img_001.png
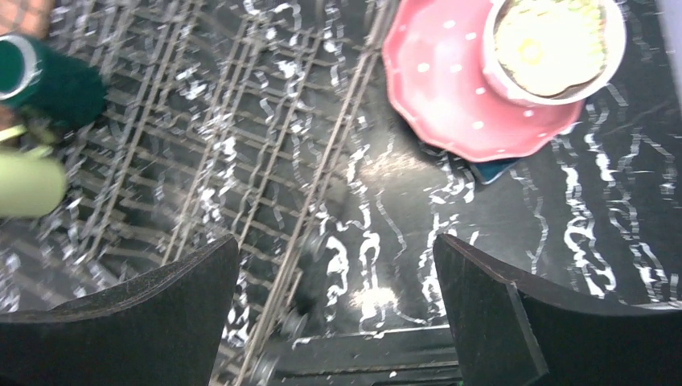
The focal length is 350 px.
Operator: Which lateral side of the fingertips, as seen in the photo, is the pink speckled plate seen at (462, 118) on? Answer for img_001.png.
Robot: right
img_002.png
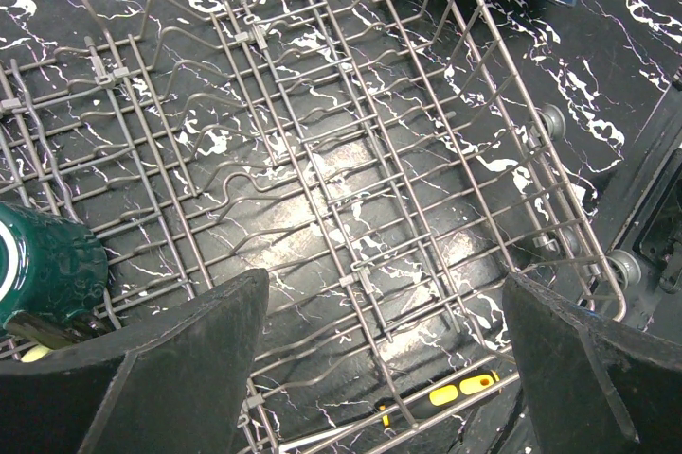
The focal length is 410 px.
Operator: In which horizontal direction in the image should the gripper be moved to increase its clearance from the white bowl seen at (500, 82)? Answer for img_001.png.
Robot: left
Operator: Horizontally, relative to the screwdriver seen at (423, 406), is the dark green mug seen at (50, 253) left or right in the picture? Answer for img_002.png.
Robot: left
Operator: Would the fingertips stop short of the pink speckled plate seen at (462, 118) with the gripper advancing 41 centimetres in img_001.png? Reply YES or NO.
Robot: NO.
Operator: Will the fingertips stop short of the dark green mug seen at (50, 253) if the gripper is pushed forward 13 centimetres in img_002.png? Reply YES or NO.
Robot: NO.
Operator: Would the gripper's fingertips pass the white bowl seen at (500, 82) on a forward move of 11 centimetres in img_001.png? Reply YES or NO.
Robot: NO.
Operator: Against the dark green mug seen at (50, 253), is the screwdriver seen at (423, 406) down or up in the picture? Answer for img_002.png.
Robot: down
